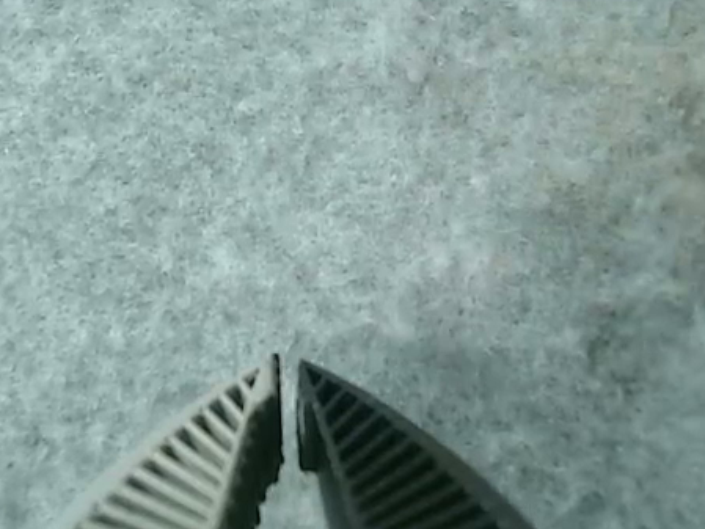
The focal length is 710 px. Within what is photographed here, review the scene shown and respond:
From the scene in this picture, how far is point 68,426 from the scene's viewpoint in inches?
6.40

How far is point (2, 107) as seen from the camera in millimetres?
197

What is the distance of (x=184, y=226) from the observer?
0.585ft

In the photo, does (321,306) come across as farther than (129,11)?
No

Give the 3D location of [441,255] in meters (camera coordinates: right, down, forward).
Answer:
(0.022, -0.002, 0.170)

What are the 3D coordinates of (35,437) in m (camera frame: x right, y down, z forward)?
(-0.072, 0.039, 0.162)

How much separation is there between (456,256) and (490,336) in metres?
0.021

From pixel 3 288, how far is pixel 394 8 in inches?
4.98

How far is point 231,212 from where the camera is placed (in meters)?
0.179

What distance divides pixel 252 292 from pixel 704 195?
0.365 ft

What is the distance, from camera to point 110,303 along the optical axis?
0.566 ft

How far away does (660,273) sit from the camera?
0.164 m

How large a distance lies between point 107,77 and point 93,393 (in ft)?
0.291

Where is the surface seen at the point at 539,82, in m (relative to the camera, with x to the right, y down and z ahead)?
(0.049, -0.048, 0.186)

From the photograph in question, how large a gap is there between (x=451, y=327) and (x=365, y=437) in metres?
0.061

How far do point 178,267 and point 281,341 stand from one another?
0.033 m

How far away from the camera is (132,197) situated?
0.183m

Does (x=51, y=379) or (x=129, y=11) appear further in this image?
(x=129, y=11)

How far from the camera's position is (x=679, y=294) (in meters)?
0.162

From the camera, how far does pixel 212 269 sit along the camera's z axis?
174mm

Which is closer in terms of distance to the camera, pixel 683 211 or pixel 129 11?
pixel 683 211
